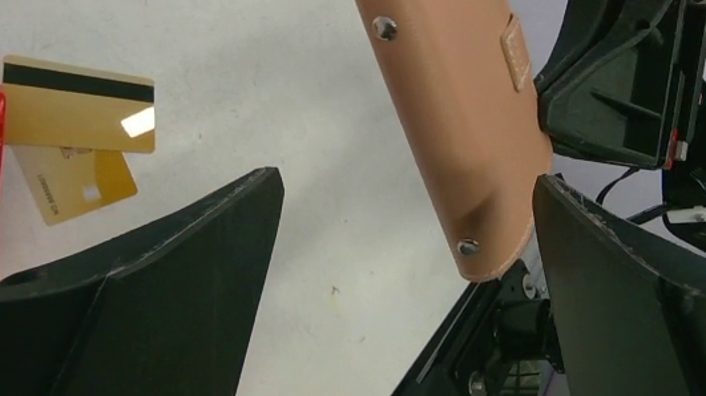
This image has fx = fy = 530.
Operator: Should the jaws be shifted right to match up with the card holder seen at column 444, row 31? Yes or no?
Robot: yes
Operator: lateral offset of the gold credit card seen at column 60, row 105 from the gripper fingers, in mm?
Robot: 218 left
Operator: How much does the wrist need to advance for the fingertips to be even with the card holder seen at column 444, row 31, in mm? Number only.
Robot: 27
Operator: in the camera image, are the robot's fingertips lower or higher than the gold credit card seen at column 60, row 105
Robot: lower
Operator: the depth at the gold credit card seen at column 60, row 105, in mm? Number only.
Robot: 315
